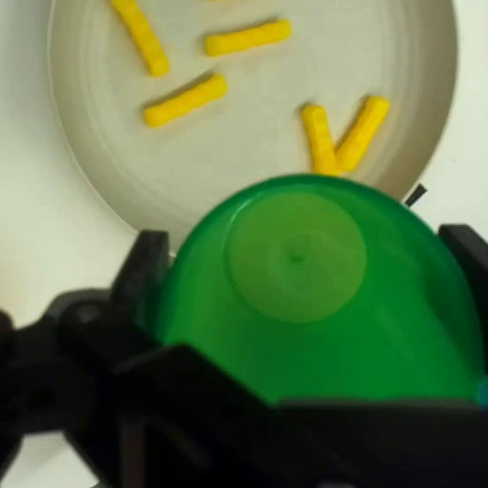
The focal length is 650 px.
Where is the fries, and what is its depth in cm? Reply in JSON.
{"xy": [248, 38], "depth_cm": 38.5}
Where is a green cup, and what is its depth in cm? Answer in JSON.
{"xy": [311, 311], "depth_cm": 14.0}
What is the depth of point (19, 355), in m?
0.113
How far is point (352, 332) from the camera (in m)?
0.136
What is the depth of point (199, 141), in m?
0.399
